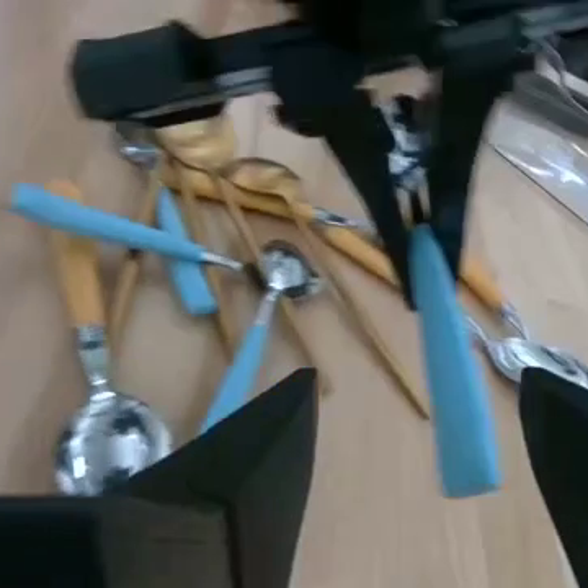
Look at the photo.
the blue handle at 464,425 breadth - 13 mm
